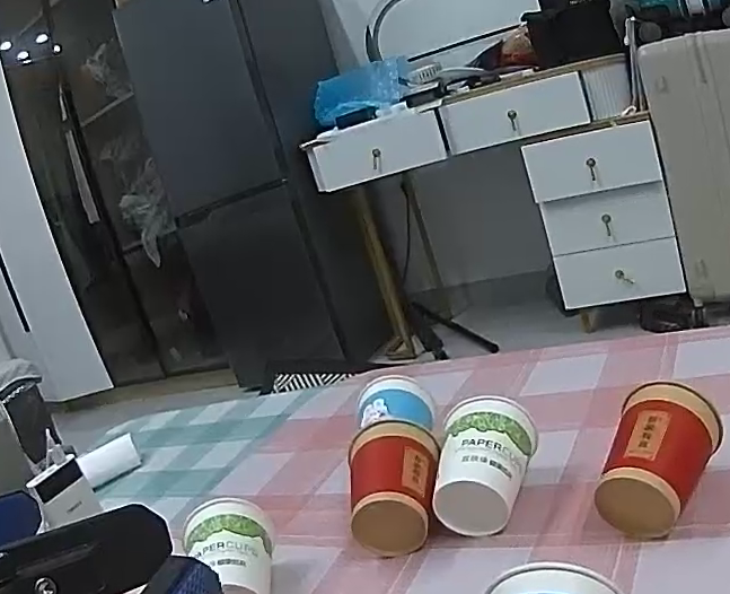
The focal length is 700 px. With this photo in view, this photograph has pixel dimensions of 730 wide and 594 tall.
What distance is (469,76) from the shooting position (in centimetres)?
200.6

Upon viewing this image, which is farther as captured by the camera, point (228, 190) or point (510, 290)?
point (510, 290)

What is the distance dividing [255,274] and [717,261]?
144.2 centimetres

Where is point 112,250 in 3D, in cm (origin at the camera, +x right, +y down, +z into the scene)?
(-104.9, -20.9, 271.6)

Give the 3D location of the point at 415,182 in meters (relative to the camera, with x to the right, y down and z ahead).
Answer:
(0.178, -0.420, 2.506)

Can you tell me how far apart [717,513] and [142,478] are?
0.878 metres

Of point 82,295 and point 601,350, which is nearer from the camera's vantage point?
point 601,350

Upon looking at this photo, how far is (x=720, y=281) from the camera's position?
1692 millimetres

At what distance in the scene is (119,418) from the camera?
2.718 meters

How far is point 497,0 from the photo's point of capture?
211.6cm

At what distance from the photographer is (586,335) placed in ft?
6.453

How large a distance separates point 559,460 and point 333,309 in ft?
5.668

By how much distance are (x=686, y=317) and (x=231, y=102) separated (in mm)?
1523

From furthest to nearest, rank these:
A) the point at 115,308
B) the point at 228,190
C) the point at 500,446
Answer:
the point at 115,308 > the point at 228,190 > the point at 500,446

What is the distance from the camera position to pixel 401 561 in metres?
0.459

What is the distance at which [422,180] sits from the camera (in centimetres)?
249.3

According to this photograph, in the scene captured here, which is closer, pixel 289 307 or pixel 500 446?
pixel 500 446

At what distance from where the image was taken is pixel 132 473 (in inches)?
41.35

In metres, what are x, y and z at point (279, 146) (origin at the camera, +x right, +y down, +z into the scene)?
(-0.277, -0.469, 2.118)

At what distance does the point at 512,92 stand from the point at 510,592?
1.666 m

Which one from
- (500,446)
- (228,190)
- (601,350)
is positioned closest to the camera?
(500,446)

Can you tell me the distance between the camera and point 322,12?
2430 mm

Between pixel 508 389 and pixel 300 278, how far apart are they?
160.4 cm
